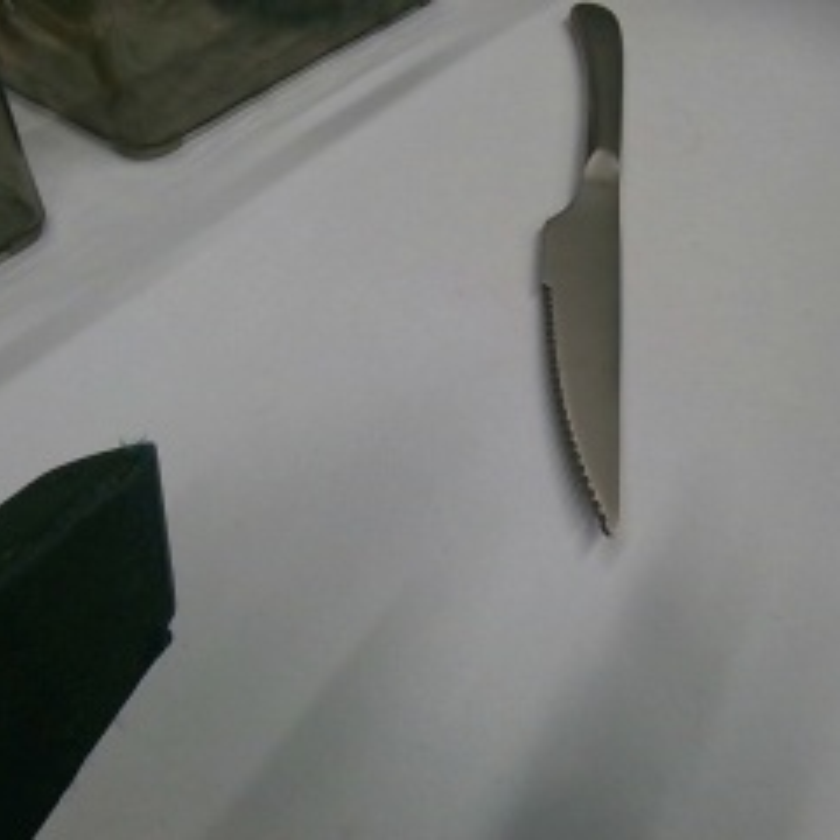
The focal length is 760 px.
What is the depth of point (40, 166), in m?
0.203
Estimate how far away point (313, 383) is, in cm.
17.2
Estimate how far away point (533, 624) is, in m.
0.144
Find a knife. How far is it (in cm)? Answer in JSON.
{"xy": [589, 348], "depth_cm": 18.4}
